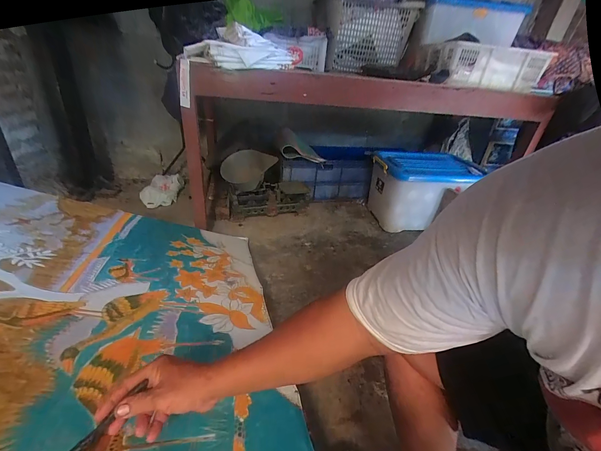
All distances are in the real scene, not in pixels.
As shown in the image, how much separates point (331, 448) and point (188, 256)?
71.4cm

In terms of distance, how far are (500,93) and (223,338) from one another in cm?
149.6

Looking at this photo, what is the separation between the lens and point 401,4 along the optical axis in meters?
1.173

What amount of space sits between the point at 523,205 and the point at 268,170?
1.290 meters

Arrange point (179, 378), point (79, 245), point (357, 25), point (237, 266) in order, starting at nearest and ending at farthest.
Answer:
1. point (179, 378)
2. point (79, 245)
3. point (237, 266)
4. point (357, 25)

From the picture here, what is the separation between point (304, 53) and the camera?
1.228 metres

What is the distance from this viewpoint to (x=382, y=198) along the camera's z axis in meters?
1.549

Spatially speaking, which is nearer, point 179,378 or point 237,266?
point 179,378

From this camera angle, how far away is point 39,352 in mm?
489

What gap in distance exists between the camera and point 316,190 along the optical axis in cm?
170.7

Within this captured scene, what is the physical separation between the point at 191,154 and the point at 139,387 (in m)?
0.938

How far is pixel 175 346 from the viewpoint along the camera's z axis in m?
0.601

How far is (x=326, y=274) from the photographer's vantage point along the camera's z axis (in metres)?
1.195

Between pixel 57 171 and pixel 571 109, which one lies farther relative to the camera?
pixel 57 171

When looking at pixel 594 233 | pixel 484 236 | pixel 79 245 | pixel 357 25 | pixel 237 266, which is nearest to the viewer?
pixel 594 233

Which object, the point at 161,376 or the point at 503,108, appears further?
the point at 503,108

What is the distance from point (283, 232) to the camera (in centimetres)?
146.8

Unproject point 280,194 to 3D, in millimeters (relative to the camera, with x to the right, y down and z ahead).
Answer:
(-111, -176, 1562)

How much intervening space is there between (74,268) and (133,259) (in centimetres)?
15.6

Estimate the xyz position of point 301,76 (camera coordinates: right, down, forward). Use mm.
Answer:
(5, -552, 1030)

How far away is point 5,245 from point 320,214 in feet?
4.419

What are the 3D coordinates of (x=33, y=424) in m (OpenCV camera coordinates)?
(-0.379, 0.283, 0.394)

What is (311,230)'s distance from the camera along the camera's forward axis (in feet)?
4.936
